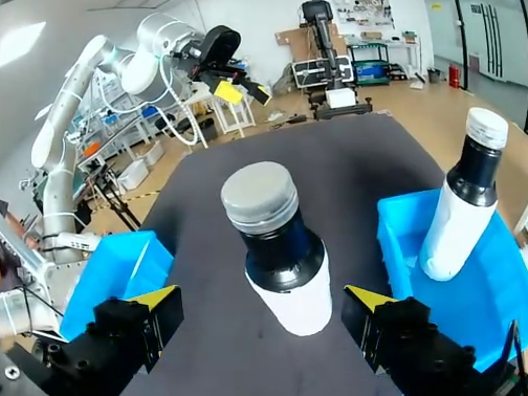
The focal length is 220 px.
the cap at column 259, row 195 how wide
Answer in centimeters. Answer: 3.7 centimeters wide.
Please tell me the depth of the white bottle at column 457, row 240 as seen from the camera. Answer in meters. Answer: It's roughly 0.162 meters from the lens.
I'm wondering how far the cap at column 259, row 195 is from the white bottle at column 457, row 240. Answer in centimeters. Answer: That's roughly 20.0 centimeters.
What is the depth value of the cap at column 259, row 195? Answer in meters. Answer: Approximately 0.111 meters.
